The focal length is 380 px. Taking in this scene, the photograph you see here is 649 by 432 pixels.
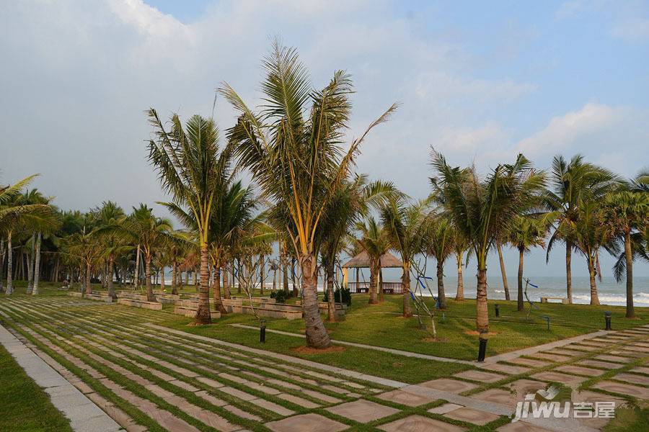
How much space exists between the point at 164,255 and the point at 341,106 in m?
37.6

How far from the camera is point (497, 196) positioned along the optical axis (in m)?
12.6

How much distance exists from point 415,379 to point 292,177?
19.6 feet

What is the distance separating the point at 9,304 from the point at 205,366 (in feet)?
87.1

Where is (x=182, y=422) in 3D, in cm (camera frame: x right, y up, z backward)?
(-197, -286, -520)

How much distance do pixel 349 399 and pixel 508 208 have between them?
9363mm

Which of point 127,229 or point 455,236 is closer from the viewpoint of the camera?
point 455,236

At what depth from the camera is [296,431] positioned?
16.2 ft

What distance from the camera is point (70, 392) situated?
6496 mm

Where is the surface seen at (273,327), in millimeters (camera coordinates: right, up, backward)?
(-2052, -4497, -15172)

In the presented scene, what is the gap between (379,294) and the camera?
29938 mm

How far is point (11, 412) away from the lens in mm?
5508

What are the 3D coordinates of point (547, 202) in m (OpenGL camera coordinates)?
(15.15, 0.91, -25.52)

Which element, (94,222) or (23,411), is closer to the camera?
(23,411)

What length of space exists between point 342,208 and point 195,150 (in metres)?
6.62

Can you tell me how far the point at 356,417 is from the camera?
5.41 m

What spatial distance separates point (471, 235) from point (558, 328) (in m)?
5.11

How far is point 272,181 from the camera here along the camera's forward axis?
36.0 feet

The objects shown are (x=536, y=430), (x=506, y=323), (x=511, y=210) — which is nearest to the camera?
(x=536, y=430)

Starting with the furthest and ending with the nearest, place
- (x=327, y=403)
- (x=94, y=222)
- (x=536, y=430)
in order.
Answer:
(x=94, y=222) > (x=327, y=403) > (x=536, y=430)

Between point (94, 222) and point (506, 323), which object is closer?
point (506, 323)

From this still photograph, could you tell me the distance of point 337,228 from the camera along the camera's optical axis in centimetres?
1483

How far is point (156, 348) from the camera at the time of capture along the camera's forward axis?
10953 mm
